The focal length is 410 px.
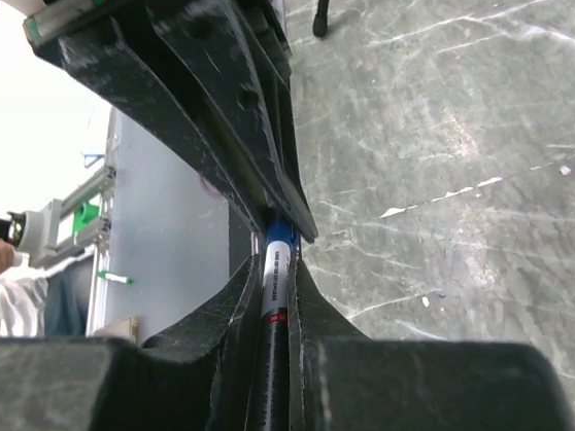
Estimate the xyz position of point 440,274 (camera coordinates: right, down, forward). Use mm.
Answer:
(126, 49, 333)

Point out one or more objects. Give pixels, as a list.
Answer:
- white barrel [277, 274]

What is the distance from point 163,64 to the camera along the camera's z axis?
0.435ft

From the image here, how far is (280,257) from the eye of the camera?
6.15 inches

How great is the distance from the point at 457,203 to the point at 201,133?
25.4 cm

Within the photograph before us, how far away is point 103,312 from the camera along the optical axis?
76.3cm

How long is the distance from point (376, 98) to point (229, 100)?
12.23 inches

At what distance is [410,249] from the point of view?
0.357 m

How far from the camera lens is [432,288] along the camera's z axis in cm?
33.5

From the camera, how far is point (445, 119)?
14.14 inches

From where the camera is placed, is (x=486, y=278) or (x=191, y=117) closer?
(x=191, y=117)

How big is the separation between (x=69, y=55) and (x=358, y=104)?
0.354 meters

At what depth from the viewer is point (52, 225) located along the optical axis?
991 mm

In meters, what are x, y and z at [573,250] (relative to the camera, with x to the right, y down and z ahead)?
(0.195, 0.024, 0.272)

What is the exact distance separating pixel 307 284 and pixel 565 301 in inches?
9.51

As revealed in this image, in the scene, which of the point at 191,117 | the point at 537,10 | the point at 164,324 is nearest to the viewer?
the point at 191,117

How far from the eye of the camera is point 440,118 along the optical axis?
1.193ft

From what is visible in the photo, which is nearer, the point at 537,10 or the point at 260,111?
the point at 260,111
